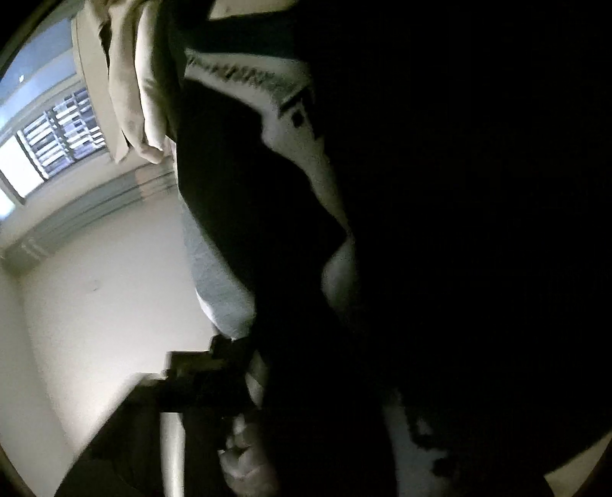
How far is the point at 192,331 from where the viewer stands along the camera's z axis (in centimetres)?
174.7

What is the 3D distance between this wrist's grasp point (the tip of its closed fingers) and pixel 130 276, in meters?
2.172

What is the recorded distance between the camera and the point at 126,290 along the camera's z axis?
1.599m

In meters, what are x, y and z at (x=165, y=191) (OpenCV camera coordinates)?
(-1.290, -0.617, 1.816)

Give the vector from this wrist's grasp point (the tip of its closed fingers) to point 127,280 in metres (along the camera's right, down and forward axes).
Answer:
(-1.573, 0.157, 1.498)

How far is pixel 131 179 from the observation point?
1.486 m

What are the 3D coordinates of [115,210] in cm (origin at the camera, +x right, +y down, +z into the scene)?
(-172.8, -43.5, 157.6)

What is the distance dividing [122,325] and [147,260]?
633 mm

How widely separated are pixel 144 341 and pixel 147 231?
0.980 m

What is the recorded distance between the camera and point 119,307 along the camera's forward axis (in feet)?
5.031

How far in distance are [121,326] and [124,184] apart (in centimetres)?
121.1

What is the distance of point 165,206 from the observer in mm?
1903

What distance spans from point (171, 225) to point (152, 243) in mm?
246

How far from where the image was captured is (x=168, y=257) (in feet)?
5.976

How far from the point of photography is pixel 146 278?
1.700 metres

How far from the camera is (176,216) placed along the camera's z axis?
1.927 metres

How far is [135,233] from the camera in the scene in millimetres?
1743

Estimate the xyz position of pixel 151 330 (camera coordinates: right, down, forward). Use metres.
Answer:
(-1.298, 0.602, 1.594)

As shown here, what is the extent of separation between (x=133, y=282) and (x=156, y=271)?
9.89 inches

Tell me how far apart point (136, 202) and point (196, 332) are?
4.247 feet
